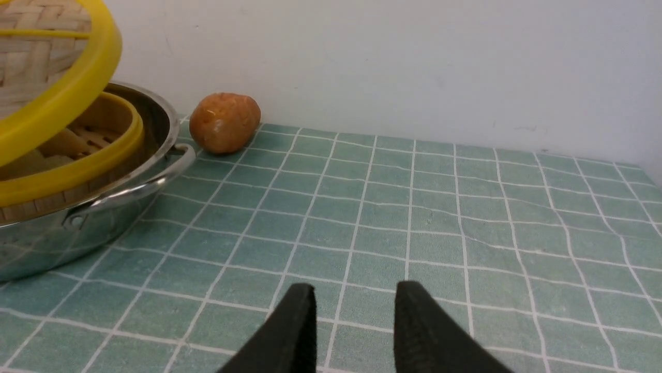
pot (x, y):
[154, 119]
camera-to-surface at [547, 31] distance:
20 inches
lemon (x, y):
Can't see any lemon
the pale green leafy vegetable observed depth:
Not in this picture
